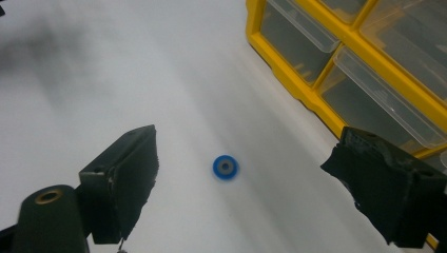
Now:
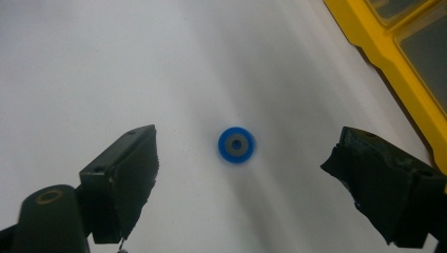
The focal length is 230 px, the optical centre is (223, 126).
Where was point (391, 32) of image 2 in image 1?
[314, 88]
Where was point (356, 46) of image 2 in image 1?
[298, 99]
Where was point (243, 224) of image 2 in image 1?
[234, 225]
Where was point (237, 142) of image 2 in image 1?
[226, 165]
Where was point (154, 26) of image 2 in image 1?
[166, 96]
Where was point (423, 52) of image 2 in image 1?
[333, 98]
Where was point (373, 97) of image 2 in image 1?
[315, 130]
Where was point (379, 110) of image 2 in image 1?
[320, 138]
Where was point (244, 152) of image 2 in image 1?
[230, 171]
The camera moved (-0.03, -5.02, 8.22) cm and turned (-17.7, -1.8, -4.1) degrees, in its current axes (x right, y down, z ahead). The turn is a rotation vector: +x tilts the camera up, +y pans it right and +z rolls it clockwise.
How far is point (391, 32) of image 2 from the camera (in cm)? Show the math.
Same point in image 1: (314, 88)
Lens distortion: small
Without the rotation = (314, 88) rotated by (17.7, 1.8, 4.1) degrees = (338, 15)
Disparity in x = 338 - 391 = -53 px
Pixels from centre = 338 - 223 = 115 px
Depth = (focal length · move right - pixels from centre · move ahead) / disparity = (230 · (-0.03) - 115 · 8.22) / (-53) = (-6.9 - 945.3) / (-53) = -952.2 / (-53) = 18.0 cm
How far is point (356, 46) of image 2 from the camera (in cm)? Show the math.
Same point in image 1: (298, 99)
Lens distortion: small
Without the rotation = (298, 99) rotated by (17.7, 1.8, 4.1) degrees = (318, 28)
Disparity in x = 318 - 356 = -38 px
Pixels from centre = 318 - 223 = 95 px
Depth = (focal length · move right - pixels from centre · move ahead) / disparity = (230 · (-0.03) - 95 · 8.22) / (-38) = (-6.9 - 780.9) / (-38) = -787.8 / (-38) = 20.7 cm
